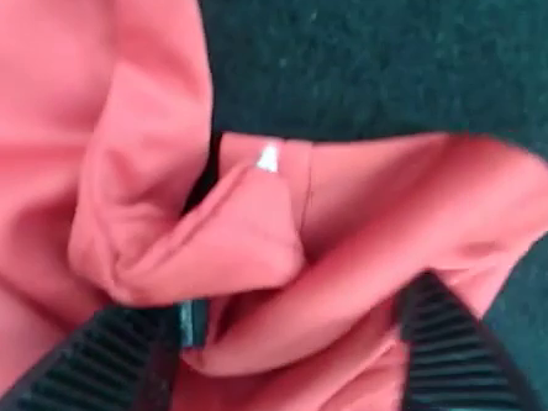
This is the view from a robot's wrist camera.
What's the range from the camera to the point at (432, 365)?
0.096m.
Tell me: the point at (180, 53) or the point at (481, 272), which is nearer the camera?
The point at (180, 53).
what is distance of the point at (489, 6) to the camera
0.098m.
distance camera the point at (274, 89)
0.107m.
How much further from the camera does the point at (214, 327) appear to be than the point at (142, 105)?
0.023m.
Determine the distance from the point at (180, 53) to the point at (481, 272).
0.077m.
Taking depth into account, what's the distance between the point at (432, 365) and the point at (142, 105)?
0.066m.
